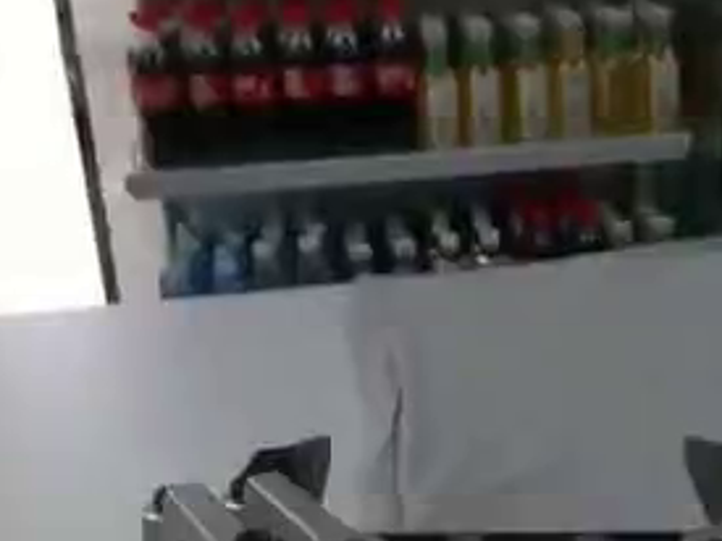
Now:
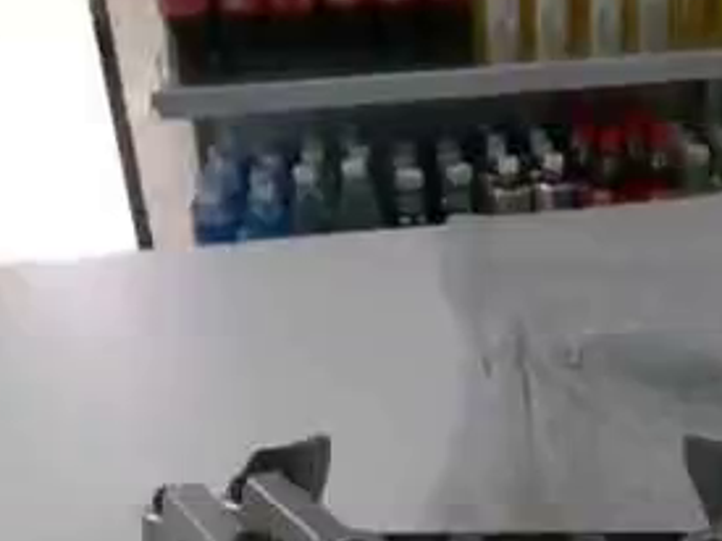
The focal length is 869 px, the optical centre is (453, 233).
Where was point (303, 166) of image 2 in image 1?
[262, 242]
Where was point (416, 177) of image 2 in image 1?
[365, 251]
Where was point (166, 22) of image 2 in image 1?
[140, 113]
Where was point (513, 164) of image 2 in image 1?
[454, 238]
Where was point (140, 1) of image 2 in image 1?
[116, 95]
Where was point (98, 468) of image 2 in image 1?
[74, 453]
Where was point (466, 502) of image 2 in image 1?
[337, 468]
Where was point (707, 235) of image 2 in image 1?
[561, 288]
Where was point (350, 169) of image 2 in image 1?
[306, 244]
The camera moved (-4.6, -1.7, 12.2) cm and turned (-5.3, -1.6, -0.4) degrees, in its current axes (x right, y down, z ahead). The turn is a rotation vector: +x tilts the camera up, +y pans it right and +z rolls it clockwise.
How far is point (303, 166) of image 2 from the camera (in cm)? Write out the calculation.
Match in image 1: (262, 242)
Lens distortion: small
Without the rotation = (262, 242) rotated by (5.3, 1.6, 0.4) degrees = (287, 160)
Parallax in x = 287 - 303 = -16 px
Pixels from centre = 287 - 453 = -166 px
Depth = (focal length * move right - pixels from centre * move ahead) / parallax = (869 * (-4.6) - (-166) * 12.2) / (-16) = (-3997.4 - (-2025.2)) / (-16) = -1972.2 / (-16) = 123.3 cm
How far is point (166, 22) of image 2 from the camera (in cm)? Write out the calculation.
Match in image 1: (140, 113)
Lens distortion: small
Without the rotation = (140, 113) rotated by (5.3, 1.6, 0.4) degrees = (163, 29)
Parallax in y = 29 - 22 = 7 px, too small to triangulate
Depth by eye: about 116.7 cm
